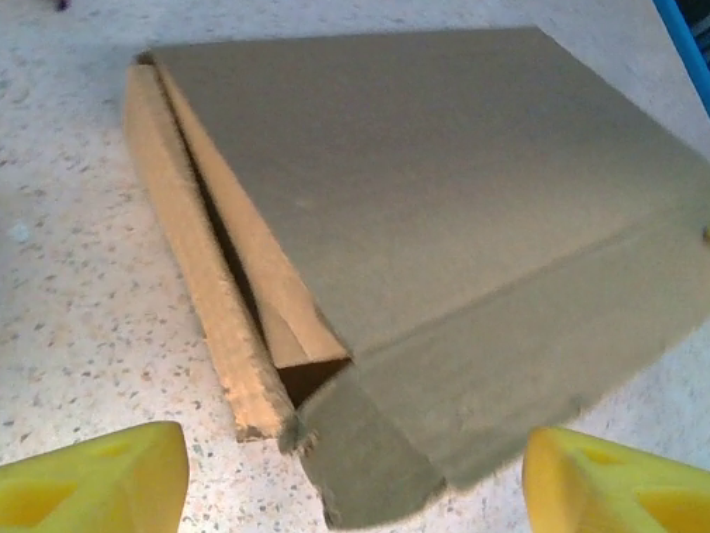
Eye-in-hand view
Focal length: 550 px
Can you measure the surface at column 4, row 511 to the box at column 432, row 198?
[1] 0.32 meters
[2] 0.61 meters
[3] 0.17 meters
Answer: [3] 0.17 meters
Tell me the depth offset from the surface at column 497, row 326 to the box at column 432, row 198.
[1] 0.02 meters
[2] 0.04 meters
Answer: [2] 0.04 meters
What depth would a depth sensor at the camera report for the surface at column 547, row 90?
[1] 0.31 meters
[2] 0.60 meters
Answer: [1] 0.31 meters
What is the distance between the camera and the surface at column 620, row 220?
[1] 0.24 meters
[2] 0.48 meters
Answer: [1] 0.24 meters
Report the depth value at the surface at column 54, row 290.
[1] 0.11 meters
[2] 0.05 meters
[3] 0.22 meters
Answer: [3] 0.22 meters
